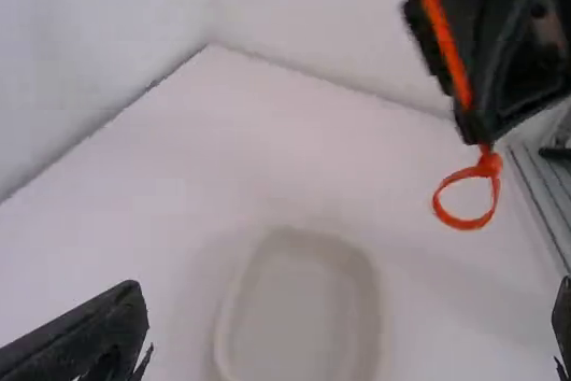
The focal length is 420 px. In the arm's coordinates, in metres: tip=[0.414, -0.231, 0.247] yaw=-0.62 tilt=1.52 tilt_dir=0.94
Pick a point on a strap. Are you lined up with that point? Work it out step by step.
Strap: pixel (488, 166)
Where the gripper would land if it went straight down: below the image
Offset right in the image ~ 0.051 m
Offset up in the image ~ 0.067 m
Image right, in the arm's axes = (cos(yaw), sin(yaw)) = (cos(-0.62), sin(-0.62)) = (0.814, -0.581)
Image up, in the arm's axes = (-sin(yaw), cos(yaw)) = (0.581, 0.814)
Move = offset right * image right + offset up * image up = 0.051 * (0.814, -0.581) + 0.067 * (0.581, 0.814) = (0.080, 0.025) m
Goal = tip + move = (0.414, -0.231) + (0.080, 0.025) = (0.494, -0.206) m
Distance to move = sqrt(0.080**2 + 0.025**2) = 0.084 m
Lined up (within 0.02 m)? 0.084 >= 0.02, so no
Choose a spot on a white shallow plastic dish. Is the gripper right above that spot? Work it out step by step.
White shallow plastic dish: pixel (300, 329)
Where the gripper would land if it went straight down: below the image
Offset right in the image ~ 0.020 m
Offset up in the image ~ 0.196 m
Image right, in the arm's axes = (cos(yaw), sin(yaw)) = (cos(-0.62), sin(-0.62)) = (0.814, -0.581)
Image up, in the arm's axes = (-sin(yaw), cos(yaw)) = (0.581, 0.814)
Move = offset right * image right + offset up * image up = 0.020 * (0.814, -0.581) + 0.196 * (0.581, 0.814) = (0.130, 0.148) m
Goal = tip + move = (0.414, -0.231) + (0.130, 0.148) = (0.544, -0.083) m
Distance to move = sqrt(0.130**2 + 0.148**2) = 0.197 m
Lined up (within 0.02 m)? 0.197 >= 0.02, so no
